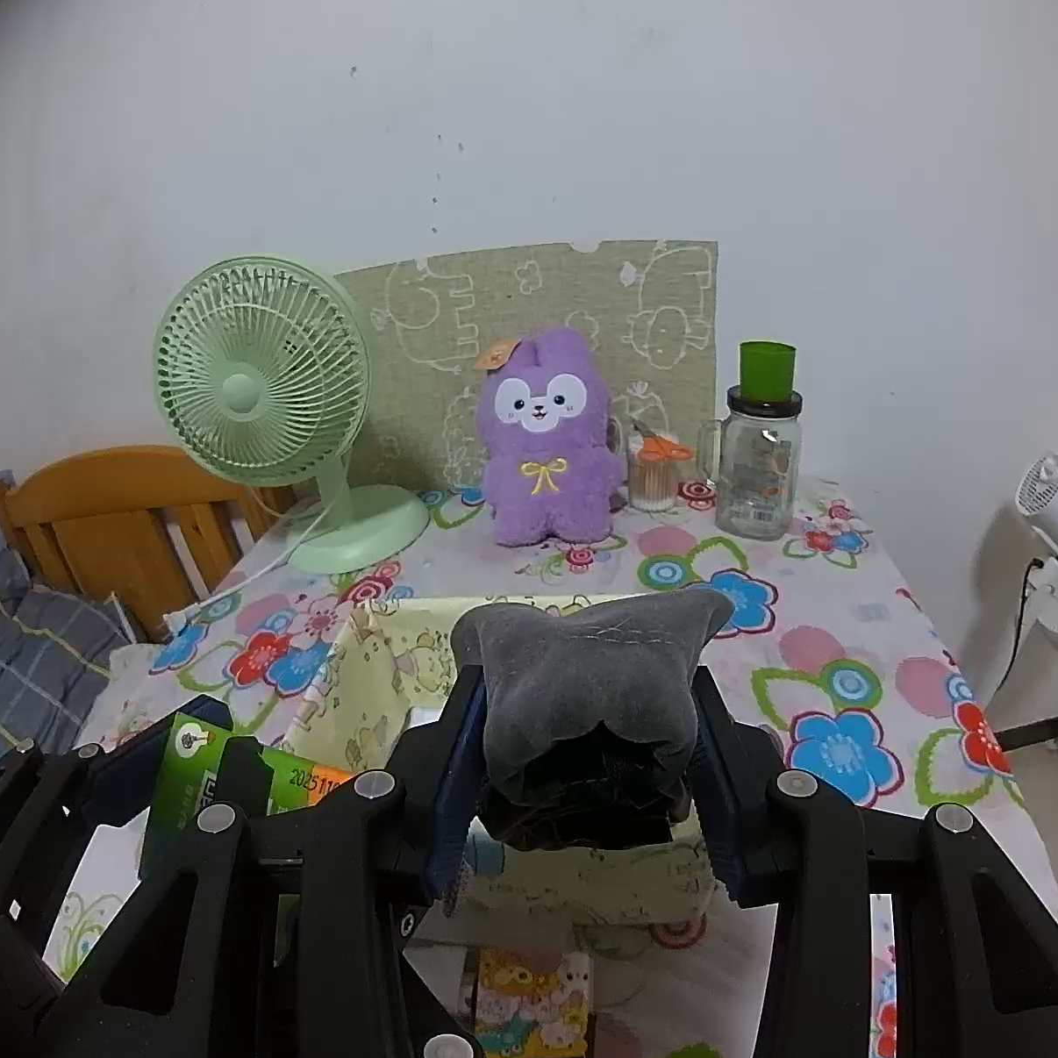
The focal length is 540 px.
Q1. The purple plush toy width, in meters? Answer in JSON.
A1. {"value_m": 0.118}

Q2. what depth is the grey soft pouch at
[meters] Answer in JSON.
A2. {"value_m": 0.088}

